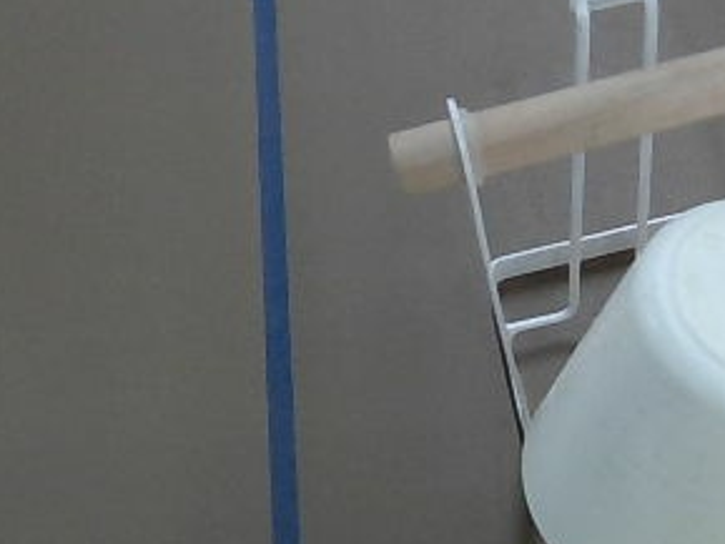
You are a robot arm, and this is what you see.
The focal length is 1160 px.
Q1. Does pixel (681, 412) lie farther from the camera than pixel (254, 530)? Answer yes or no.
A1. No

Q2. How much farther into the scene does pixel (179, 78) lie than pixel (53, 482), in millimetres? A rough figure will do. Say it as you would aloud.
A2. Eighty millimetres

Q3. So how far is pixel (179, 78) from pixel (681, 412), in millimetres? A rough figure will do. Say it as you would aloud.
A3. Three hundred thirty-three millimetres

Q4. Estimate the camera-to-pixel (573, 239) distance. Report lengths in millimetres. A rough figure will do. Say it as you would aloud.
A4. Three hundred ninety-three millimetres

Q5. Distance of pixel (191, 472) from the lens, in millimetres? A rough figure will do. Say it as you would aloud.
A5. Four hundred fourteen millimetres

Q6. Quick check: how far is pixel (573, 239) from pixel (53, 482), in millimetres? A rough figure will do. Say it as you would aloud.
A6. Two hundred five millimetres

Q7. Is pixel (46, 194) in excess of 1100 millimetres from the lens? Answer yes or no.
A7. No

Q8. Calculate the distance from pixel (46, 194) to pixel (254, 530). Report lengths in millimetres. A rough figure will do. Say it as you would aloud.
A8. One hundred seventy-seven millimetres

